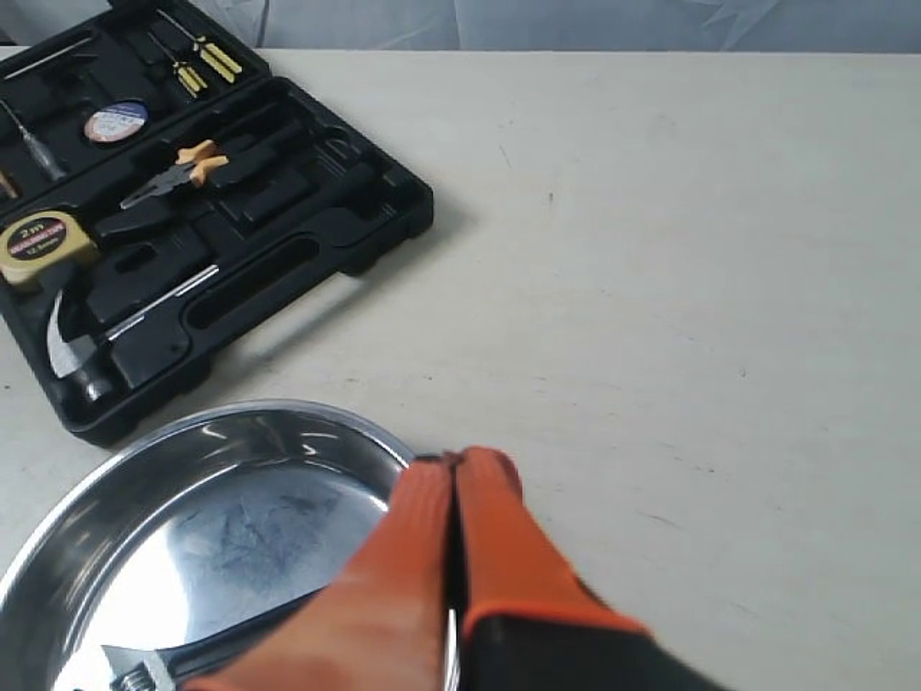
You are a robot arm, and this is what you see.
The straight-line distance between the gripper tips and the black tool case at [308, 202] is 403 mm.
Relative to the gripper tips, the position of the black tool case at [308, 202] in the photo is higher.
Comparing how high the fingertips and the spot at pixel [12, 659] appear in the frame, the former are higher.
